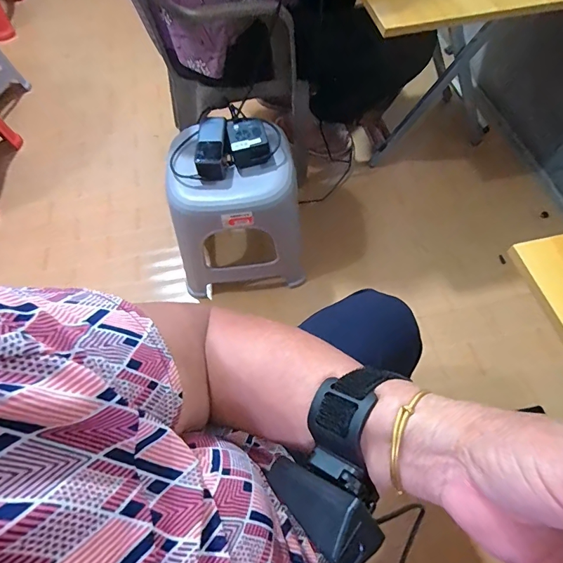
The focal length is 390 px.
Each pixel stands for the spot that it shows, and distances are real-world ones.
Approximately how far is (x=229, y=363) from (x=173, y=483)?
89 millimetres

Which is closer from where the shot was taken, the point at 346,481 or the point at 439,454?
the point at 439,454

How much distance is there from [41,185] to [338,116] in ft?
2.80

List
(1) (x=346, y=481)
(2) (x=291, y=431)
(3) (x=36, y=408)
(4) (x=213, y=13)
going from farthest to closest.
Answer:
1. (4) (x=213, y=13)
2. (2) (x=291, y=431)
3. (1) (x=346, y=481)
4. (3) (x=36, y=408)

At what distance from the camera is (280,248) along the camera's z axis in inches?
35.63

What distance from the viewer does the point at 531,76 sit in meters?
1.01

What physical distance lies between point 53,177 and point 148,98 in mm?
442

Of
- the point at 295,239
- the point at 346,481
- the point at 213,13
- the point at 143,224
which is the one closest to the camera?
the point at 346,481

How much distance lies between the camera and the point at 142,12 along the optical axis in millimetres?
828

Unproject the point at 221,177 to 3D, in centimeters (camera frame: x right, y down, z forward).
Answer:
(-11.4, -19.6, 74.1)

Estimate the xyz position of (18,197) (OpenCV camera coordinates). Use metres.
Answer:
(-0.757, -0.242, 1.126)

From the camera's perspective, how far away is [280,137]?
0.77m

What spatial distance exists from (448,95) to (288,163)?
0.72 m

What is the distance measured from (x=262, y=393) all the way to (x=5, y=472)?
0.14m

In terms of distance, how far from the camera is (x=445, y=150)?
1.23m

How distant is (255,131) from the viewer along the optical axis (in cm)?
74.7

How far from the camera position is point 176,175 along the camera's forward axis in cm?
74.7

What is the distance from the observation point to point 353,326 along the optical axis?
47.3cm

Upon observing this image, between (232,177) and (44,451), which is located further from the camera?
(232,177)

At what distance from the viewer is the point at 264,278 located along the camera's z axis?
93.0cm

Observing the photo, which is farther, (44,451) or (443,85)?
(443,85)

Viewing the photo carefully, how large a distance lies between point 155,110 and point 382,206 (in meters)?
0.84

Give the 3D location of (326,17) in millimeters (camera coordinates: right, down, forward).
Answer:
(87, -507, 752)
